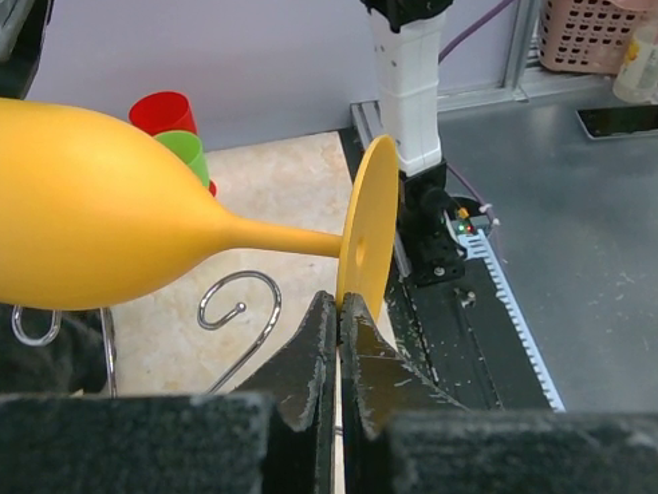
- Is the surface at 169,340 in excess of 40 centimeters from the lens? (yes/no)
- yes
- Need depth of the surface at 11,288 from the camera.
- 17.9 centimeters
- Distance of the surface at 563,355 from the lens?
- 60.8 centimeters
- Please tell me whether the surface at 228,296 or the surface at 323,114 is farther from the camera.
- the surface at 323,114
